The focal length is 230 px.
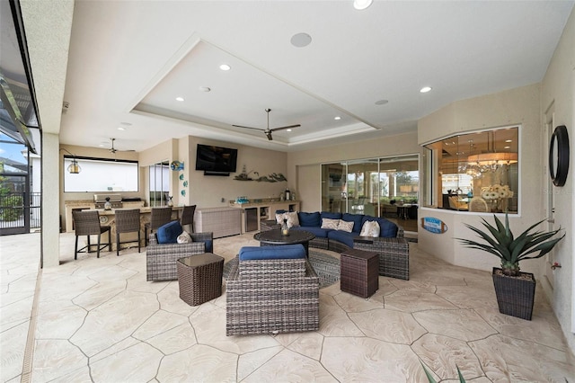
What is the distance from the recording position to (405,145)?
6.29 m

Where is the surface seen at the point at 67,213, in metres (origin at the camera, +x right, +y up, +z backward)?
(-7.21, -0.72, -7.65)

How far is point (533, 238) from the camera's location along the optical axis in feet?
8.26

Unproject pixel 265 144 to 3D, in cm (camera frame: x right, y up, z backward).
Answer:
(-71, 152, -751)

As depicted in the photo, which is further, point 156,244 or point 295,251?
point 156,244

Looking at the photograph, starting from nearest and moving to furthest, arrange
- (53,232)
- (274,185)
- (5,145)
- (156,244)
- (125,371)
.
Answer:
1. (125,371)
2. (156,244)
3. (53,232)
4. (5,145)
5. (274,185)

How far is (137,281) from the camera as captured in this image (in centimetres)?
354

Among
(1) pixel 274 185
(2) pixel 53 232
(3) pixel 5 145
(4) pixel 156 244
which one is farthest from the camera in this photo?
(1) pixel 274 185

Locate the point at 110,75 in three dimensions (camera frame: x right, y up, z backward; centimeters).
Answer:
(-242, 159, -318)

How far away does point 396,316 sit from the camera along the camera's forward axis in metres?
2.57

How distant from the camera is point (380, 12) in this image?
207 centimetres

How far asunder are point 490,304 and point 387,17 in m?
3.39

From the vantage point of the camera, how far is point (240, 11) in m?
2.04

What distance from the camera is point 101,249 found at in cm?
509

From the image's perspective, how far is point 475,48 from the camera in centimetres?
261

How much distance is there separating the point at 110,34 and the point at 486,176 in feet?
19.0

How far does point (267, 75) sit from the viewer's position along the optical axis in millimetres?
3396

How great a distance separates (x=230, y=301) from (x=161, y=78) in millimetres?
3014

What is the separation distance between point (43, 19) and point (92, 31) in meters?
0.79

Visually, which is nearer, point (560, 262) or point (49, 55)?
point (49, 55)

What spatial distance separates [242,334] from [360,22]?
3.17 m

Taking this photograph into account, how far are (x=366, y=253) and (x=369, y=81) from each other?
2477mm

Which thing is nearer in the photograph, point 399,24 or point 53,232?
point 399,24
